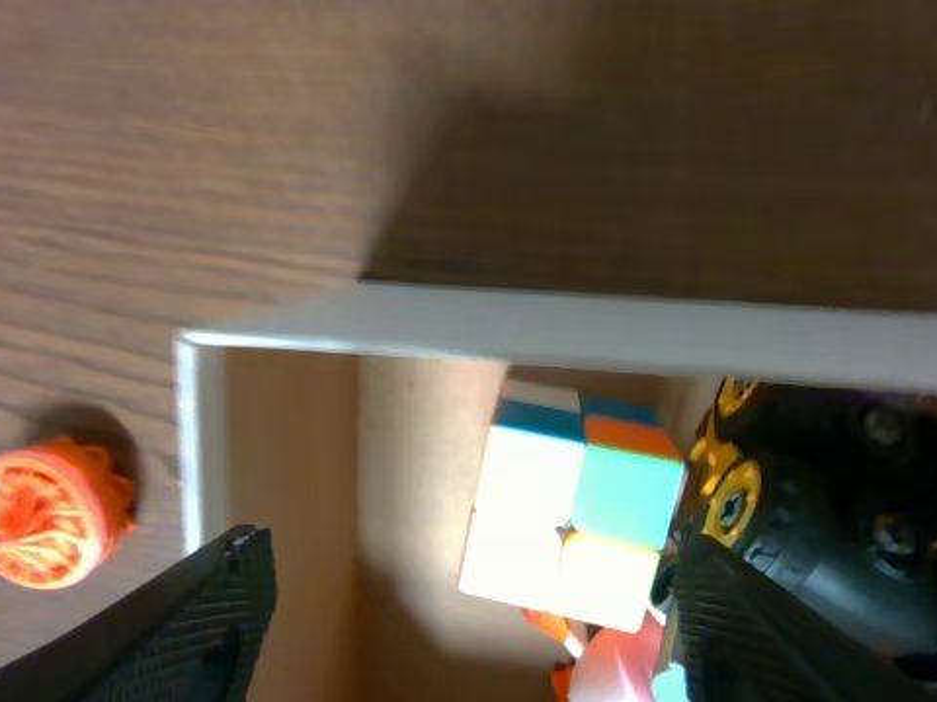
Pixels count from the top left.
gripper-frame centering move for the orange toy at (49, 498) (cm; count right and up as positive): (-14.7, -6.7)
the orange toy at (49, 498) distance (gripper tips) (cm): 19.1
